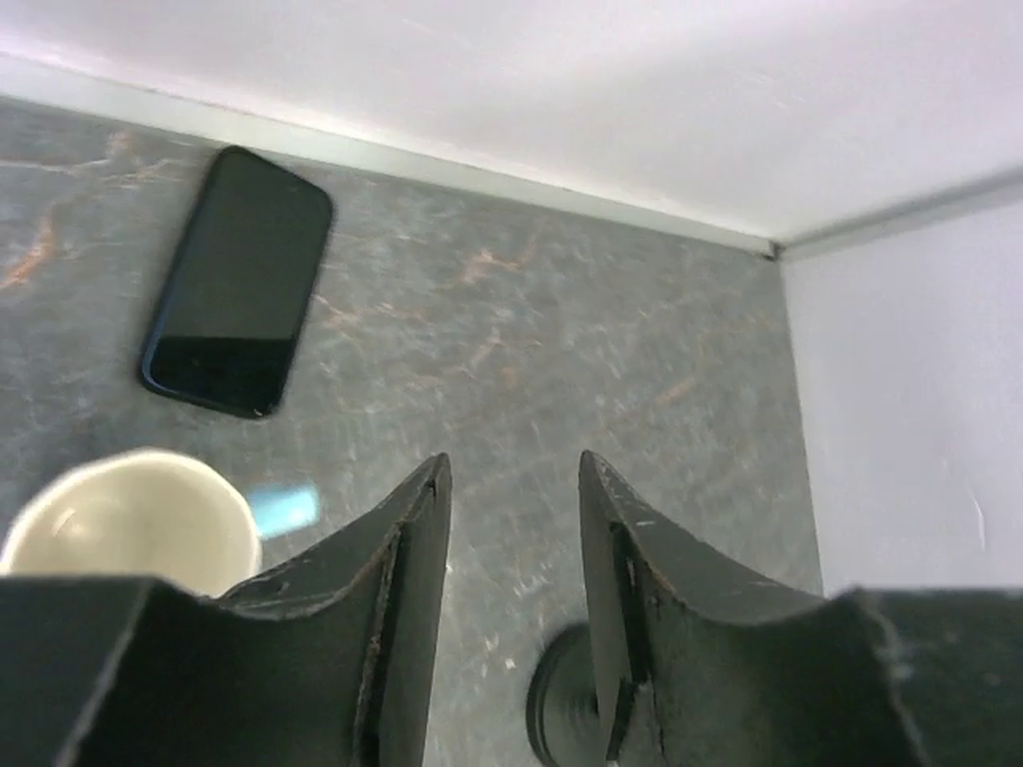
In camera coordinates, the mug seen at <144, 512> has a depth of 10.1 in.
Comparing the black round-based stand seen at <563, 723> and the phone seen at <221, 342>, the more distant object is the black round-based stand.
